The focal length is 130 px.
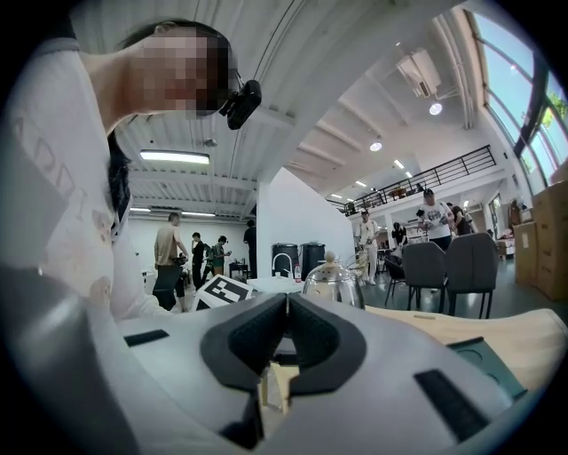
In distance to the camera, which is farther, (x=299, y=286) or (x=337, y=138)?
(x=337, y=138)

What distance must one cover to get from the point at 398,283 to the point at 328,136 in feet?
19.295

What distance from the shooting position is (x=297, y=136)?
1.615 meters

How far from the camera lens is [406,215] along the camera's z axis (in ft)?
16.639

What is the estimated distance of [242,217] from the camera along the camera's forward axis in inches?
187.50

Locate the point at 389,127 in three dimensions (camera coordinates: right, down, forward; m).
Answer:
(4.321, -4.174, 4.009)

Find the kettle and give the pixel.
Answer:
(334, 285)

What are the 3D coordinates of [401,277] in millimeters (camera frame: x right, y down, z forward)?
(1456, 641, 1321)

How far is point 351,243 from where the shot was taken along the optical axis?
15.989ft

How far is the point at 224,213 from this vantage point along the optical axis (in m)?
4.646

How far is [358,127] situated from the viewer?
14.526 ft

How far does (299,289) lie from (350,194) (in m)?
7.455

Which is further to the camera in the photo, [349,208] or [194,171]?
[349,208]

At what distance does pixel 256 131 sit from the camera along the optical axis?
5.759 feet

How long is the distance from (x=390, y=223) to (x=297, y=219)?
456.3 cm

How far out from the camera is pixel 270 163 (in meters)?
2.247

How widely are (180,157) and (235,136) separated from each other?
0.926 metres

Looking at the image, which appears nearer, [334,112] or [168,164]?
[168,164]
